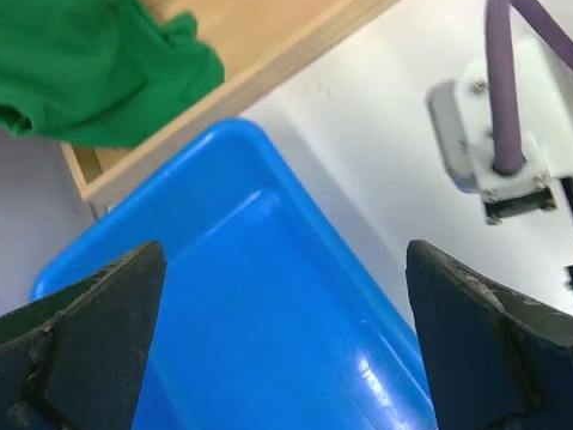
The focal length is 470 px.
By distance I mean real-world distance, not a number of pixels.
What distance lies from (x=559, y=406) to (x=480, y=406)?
0.096ft

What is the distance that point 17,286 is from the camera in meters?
0.51

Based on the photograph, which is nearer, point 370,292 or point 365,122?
point 370,292

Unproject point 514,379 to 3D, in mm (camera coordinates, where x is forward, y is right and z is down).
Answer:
(78, 38, 27)

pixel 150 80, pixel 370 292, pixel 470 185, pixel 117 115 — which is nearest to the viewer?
pixel 470 185

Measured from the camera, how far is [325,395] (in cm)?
49.8

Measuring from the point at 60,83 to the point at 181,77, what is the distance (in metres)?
0.18

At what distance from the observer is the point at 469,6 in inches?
20.65

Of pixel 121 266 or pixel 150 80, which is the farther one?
pixel 150 80

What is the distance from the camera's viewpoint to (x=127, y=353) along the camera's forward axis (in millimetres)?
116

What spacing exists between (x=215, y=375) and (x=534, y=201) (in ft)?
1.47

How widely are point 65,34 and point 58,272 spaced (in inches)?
9.87

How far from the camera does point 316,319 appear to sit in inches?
20.24

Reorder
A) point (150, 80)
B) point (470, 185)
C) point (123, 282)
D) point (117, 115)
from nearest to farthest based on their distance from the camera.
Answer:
point (123, 282) → point (470, 185) → point (117, 115) → point (150, 80)

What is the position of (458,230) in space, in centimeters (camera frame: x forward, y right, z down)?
(48.7, 18.0, 1.6)

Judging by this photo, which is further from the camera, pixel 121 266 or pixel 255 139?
pixel 255 139

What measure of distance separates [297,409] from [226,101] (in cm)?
35.8

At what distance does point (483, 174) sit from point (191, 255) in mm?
456

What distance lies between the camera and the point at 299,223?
1.766 ft

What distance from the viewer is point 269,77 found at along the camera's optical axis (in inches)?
22.10

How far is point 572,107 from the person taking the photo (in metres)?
0.17

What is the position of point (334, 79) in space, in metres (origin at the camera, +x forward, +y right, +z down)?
(0.563, 0.059, -0.166)

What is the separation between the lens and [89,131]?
0.54m
